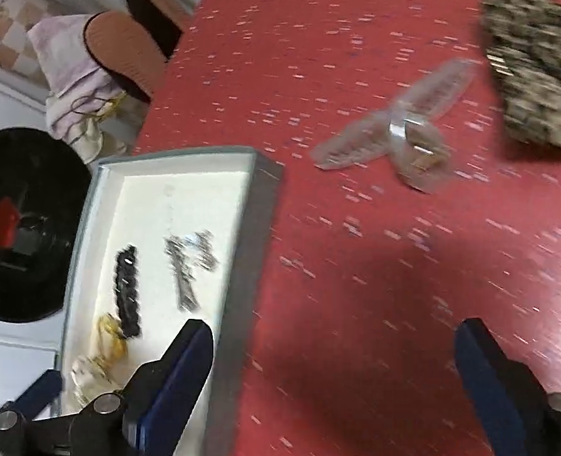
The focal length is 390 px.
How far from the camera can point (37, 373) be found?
0.890m

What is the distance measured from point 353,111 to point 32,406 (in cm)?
29.1

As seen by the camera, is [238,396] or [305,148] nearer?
[238,396]

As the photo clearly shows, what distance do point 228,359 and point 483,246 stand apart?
15.8 cm

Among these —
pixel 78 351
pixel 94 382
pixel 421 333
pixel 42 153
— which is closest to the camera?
pixel 421 333

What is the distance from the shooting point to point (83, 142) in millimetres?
695

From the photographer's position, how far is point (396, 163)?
0.633ft

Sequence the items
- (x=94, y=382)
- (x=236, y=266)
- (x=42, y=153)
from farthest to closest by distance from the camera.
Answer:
(x=42, y=153) → (x=94, y=382) → (x=236, y=266)

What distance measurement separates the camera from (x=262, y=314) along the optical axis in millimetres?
241

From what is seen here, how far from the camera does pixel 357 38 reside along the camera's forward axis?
0.256 metres

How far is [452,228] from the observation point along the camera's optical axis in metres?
0.186

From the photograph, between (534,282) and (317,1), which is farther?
(317,1)

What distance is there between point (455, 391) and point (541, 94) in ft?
0.489

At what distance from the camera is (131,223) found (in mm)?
345

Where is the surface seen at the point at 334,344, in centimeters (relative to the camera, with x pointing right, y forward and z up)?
(2.9, 20.8, -6.5)

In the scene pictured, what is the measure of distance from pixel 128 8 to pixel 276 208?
2.058 feet

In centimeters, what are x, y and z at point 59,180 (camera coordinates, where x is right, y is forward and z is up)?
(-58.2, 88.7, 12.0)

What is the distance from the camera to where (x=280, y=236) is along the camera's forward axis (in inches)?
9.75

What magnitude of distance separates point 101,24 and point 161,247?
0.452 metres

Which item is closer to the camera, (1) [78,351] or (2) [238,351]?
(2) [238,351]

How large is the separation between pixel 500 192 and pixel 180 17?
0.703m

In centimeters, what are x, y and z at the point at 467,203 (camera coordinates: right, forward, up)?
(9.7, 18.4, 1.3)

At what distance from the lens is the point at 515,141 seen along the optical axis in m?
0.175
